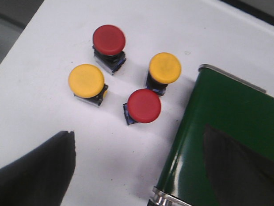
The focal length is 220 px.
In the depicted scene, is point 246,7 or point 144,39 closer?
point 144,39

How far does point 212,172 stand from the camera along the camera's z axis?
0.357 ft

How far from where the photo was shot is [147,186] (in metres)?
0.292

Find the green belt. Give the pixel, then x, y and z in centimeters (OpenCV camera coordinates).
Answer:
(218,108), at (9.5, 0.7, 25.2)

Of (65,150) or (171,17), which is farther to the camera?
(171,17)

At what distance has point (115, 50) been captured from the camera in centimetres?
24.7

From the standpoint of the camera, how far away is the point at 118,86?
0.314 m

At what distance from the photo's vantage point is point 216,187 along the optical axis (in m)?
0.104

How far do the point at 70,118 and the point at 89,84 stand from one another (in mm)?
85

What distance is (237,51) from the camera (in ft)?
1.137

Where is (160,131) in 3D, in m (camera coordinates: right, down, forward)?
(0.033, 0.041, 0.308)

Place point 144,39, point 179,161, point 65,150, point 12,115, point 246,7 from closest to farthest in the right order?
point 65,150 → point 179,161 → point 12,115 → point 144,39 → point 246,7

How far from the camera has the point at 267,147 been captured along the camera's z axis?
0.822 feet

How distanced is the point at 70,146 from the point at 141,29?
0.869 feet

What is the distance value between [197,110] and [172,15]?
17.9 cm

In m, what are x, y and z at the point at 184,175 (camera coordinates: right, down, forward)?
(0.051, 0.077, 0.232)

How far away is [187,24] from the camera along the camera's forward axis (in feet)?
1.134

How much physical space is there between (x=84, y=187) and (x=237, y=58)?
0.965 feet
